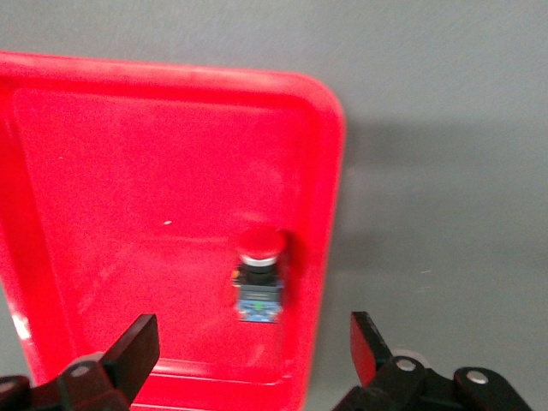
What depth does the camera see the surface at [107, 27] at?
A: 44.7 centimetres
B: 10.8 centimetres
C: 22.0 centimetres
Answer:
C
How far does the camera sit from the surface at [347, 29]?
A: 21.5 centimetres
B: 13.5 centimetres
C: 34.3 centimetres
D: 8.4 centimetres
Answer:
A
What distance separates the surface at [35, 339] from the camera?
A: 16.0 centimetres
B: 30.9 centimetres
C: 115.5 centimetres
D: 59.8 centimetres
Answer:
B
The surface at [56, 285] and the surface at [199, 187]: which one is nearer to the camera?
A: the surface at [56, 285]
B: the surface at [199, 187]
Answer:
B
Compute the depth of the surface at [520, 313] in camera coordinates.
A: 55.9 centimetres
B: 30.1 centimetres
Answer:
B
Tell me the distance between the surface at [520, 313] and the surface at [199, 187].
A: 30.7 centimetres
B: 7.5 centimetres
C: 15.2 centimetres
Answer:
A
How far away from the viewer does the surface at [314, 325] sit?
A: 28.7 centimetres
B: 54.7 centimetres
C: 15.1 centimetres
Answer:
A
